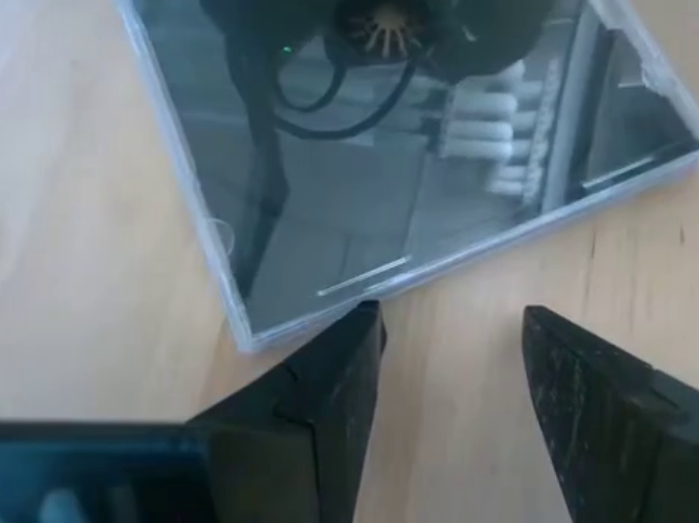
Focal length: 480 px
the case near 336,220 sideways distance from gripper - Left by 28 mm.
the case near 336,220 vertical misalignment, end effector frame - Up by 21 mm.
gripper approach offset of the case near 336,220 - 21 mm.
